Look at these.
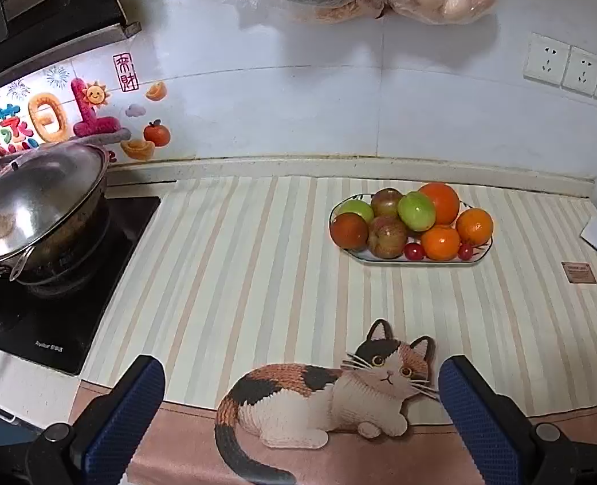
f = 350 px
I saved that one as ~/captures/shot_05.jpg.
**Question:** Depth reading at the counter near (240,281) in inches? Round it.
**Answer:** 21 in

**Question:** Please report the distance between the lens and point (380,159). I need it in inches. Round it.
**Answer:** 26 in

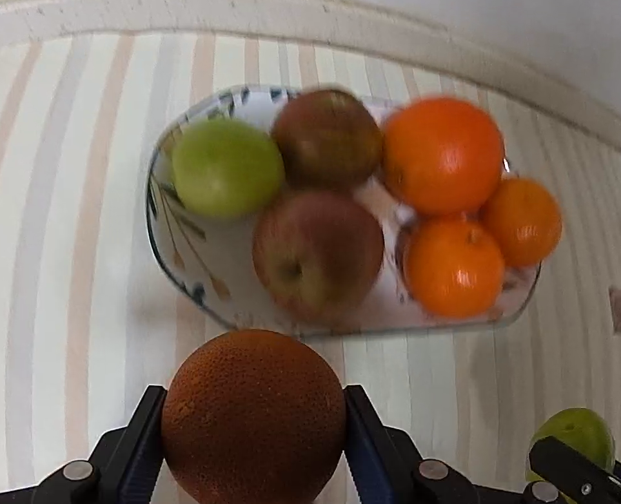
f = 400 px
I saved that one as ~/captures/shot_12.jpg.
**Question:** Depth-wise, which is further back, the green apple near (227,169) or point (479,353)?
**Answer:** point (479,353)

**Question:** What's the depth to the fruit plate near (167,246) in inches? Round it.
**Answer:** 8 in

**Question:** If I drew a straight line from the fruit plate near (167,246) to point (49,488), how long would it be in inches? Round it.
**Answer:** 6 in

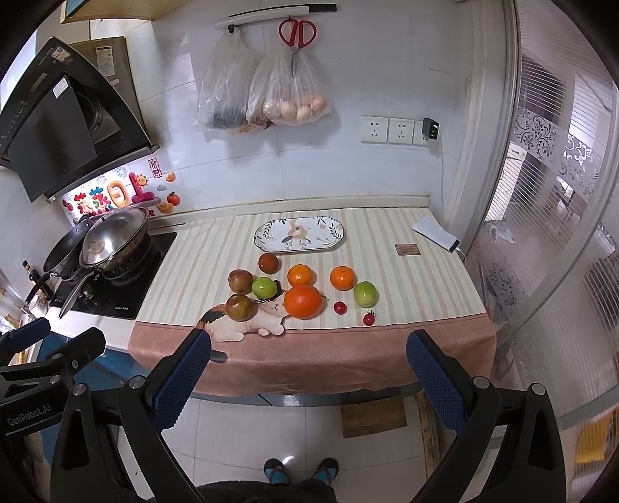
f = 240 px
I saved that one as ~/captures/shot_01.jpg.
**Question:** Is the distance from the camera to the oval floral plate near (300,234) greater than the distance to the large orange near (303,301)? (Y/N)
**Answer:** Y

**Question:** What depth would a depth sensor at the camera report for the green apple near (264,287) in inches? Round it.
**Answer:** 23 in

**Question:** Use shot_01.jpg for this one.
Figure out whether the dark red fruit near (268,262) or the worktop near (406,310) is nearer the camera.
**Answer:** the worktop

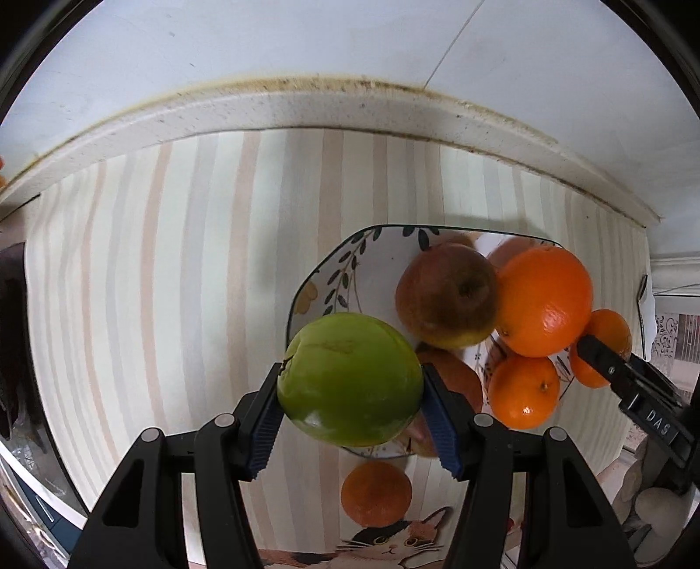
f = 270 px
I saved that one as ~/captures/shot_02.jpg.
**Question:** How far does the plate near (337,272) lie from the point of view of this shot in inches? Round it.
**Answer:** 6 in

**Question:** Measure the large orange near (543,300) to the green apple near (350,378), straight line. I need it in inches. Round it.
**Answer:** 5 in

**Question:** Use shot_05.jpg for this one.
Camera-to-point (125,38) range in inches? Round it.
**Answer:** 17 in

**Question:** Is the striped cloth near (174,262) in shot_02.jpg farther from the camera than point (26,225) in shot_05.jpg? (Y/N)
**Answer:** N

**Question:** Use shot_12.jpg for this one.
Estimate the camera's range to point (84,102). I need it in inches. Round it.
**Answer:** 9 in

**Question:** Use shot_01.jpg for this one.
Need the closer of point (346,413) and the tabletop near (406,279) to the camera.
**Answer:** the tabletop near (406,279)

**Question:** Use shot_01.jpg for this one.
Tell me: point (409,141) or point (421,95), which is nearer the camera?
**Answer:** point (421,95)

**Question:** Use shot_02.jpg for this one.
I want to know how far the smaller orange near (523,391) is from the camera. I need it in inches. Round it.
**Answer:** 6 in

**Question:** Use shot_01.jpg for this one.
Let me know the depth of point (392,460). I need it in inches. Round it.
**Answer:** 32 in

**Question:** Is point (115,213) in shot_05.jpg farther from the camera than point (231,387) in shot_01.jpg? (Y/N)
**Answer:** Y

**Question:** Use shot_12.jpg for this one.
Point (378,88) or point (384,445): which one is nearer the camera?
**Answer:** point (384,445)

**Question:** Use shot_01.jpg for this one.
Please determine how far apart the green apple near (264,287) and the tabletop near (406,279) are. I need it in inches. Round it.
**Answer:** 15 in

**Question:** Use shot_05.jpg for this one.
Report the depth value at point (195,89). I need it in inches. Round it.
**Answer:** 23 in

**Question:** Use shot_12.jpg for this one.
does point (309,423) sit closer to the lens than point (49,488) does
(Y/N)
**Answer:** N

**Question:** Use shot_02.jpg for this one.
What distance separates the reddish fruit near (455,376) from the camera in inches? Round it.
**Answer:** 5 in

